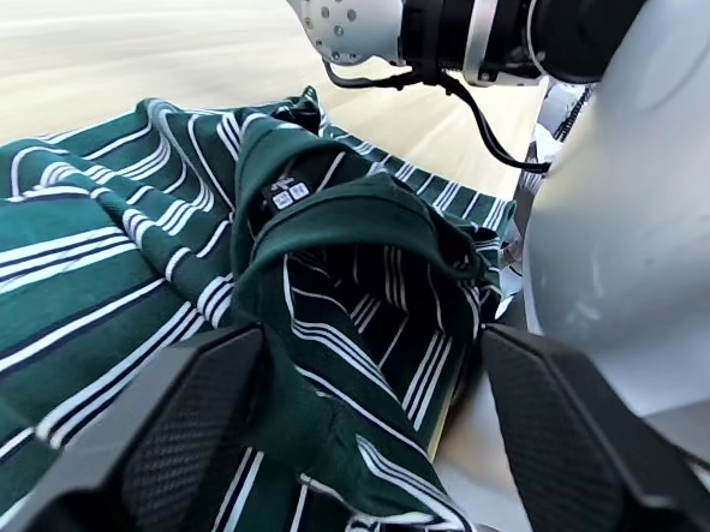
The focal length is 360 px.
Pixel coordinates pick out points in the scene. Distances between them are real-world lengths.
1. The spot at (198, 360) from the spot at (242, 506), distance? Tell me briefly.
Just about 5.7 centimetres.
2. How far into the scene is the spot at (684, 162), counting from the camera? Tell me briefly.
The depth is 7.0 centimetres.
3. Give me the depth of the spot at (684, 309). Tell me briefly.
It's 6.6 centimetres away.
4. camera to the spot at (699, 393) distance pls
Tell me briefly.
It's roughly 6.9 centimetres from the lens.
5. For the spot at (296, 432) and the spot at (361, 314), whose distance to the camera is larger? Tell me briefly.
Looks like the spot at (361, 314).
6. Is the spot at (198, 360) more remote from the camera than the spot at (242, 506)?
no
